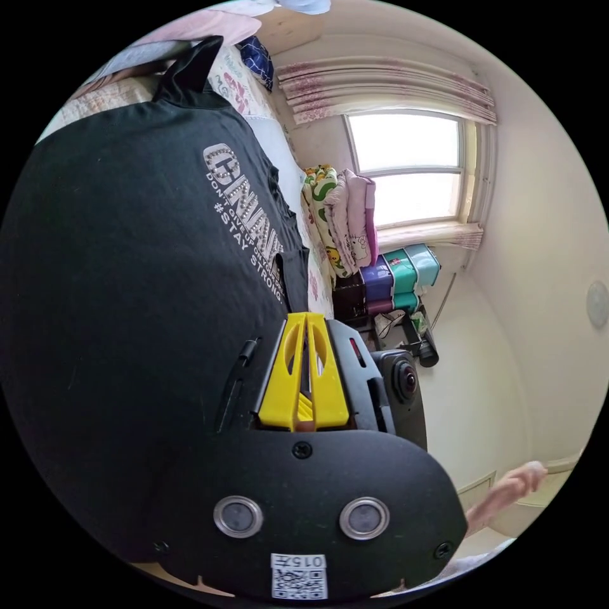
### From where this photo was taken, how far away is the spot at pixel (438, 252)?
2.11 m

### Of the spot at pixel (349, 191) and the spot at pixel (349, 227), which one is farther from the camera?
the spot at pixel (349, 227)

### What's the camera depth reading for the spot at pixel (413, 167)?
1.48 m

### Which one's further back, the spot at pixel (273, 244) or the spot at pixel (430, 382)?
the spot at pixel (430, 382)

### How far does the camera sit from the spot at pixel (356, 325)?
2.44 m

### Determine the distance from the spot at pixel (430, 382) to the spot at pixel (356, 325).
1.28 m

### I need the actual distance from the spot at pixel (349, 191) to the spot at pixel (438, 252), not the on-screen one.
1.93 m

